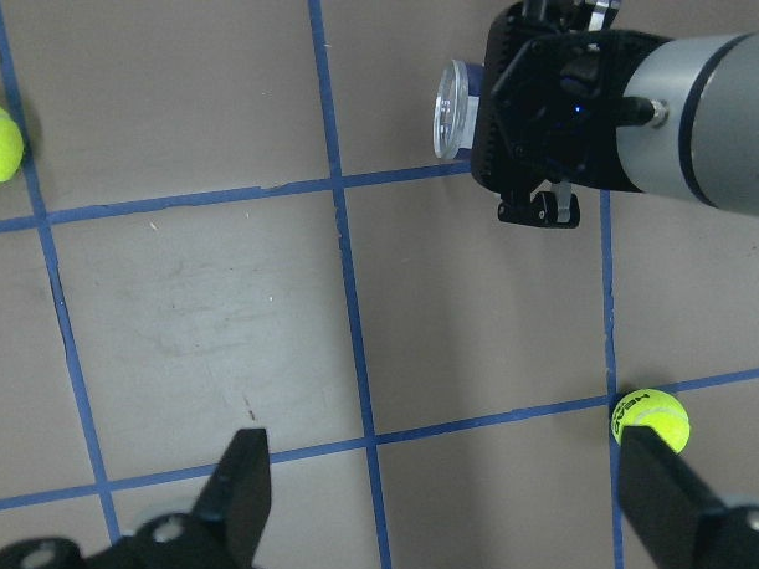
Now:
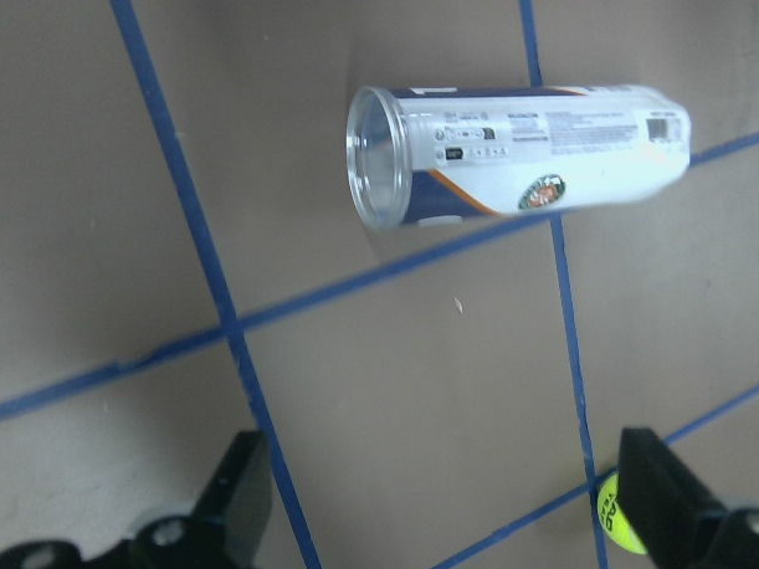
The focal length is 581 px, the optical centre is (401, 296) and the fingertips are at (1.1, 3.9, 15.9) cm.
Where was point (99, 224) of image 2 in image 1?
[268, 94]
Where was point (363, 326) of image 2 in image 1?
[430, 207]
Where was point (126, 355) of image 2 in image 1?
[266, 184]
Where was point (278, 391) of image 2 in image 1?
[361, 238]
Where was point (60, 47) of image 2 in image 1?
out of view
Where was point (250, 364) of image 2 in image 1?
[344, 212]
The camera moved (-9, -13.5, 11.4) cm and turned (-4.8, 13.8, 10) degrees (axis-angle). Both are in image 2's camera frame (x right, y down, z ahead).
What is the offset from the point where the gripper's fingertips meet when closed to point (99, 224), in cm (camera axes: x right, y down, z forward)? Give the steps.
Same point in image 1: (268, 94)
Lens distortion: small
Corrected for the turn = (268, 94) rotated by (4.8, -13.8, -10) degrees = (58, 57)
Disparity in y = 57 − 224 = -167 px
Pixels from centre = 57 − 296 = -239 px
Depth = (focal length × move down − pixels from centre × move ahead) / disparity = (581 × (-13.5) − (-239) × 11.4) / (-167) = (-7843.5 − (-2724.6)) / (-167) = -5118.9 / (-167) = 30.7 cm
Right of the camera = (x − centre x) × depth / focal length = (99 − 401) × 30.7 / 581 = -16.0 cm
Down from the camera = (y − centre y) × depth / focal length = (224 − 296) × 30.7 / 581 = -3.8 cm
From the fingertips = (right, down, depth) − fingertips = (-16.0, -3.8, 30.7) − (1.1, 3.9, 15.9) = (-17.1, -7.7, 14.8) cm
Is that point where the fingertips would close? no
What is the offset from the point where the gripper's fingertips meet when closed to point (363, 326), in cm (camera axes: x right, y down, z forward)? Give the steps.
Same point in image 1: (430, 207)
Lens distortion: small
Corrected for the turn = (430, 207) rotated by (4.8, -13.8, -10) degrees = (268, 163)
Disparity in y = 163 − 326 = -163 px
Pixels from centre = 163 − 296 = -133 px
Depth = (focal length × move down − pixels from centre × move ahead) / disparity = (581 × (-13.5) − (-133) × 11.4) / (-163) = (-7843.5 − (-1516.2)) / (-163) = -6327.3 / (-163) = 38.8 cm
Right of the camera = (x − centre x) × depth / focal length = (363 − 401) × 38.8 / 581 = -2.5 cm
Down from the camera = (y − centre y) × depth / focal length = (326 − 296) × 38.8 / 581 = 2.0 cm
From the fingertips = (right, down, depth) − fingertips = (-2.5, 2.0, 38.8) − (1.1, 3.9, 15.9) = (-3.6, -1.9, 22.9) cm
Is that point where the fingertips would close? no
